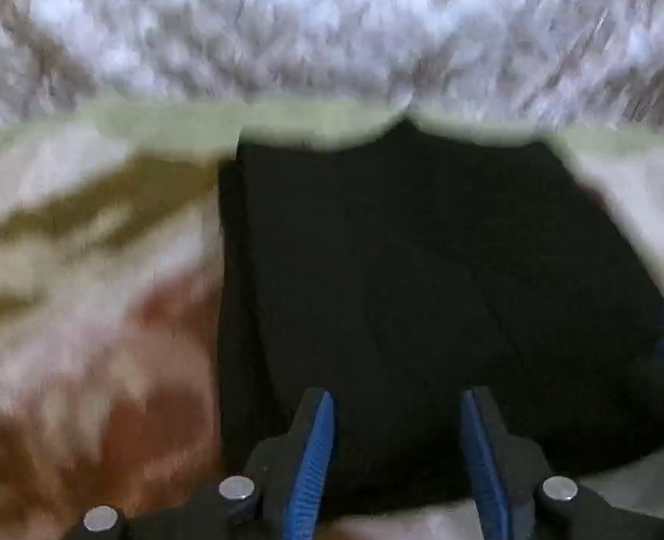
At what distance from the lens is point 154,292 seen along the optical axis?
0.21 meters

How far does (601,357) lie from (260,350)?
13.3 cm

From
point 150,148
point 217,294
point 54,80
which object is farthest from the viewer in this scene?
point 54,80

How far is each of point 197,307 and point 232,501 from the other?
0.13 m

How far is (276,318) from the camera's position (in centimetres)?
16.2

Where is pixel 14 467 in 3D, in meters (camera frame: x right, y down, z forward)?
(-0.134, 0.079, 0.145)

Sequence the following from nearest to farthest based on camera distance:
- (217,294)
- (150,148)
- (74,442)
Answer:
(74,442) < (217,294) < (150,148)

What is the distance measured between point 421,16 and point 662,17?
27.6 cm

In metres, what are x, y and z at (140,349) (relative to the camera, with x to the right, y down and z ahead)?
(-0.081, 0.032, 0.182)

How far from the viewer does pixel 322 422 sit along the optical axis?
10.6 centimetres

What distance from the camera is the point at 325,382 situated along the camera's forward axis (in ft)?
0.47

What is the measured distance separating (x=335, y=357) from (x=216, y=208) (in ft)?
0.43

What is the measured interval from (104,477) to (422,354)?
5.03 inches

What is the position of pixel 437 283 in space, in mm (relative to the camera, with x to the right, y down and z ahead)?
(44, 6, 189)

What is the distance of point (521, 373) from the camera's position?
15.5 cm

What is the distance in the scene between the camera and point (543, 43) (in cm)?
35.2

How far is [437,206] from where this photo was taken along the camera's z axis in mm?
223

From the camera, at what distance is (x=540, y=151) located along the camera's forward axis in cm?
25.5

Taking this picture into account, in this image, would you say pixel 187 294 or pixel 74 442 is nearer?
pixel 74 442

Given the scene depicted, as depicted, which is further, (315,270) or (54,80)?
(54,80)

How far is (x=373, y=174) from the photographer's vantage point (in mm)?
229

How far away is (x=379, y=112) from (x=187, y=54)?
0.525ft

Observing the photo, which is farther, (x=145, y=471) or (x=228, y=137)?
(x=228, y=137)
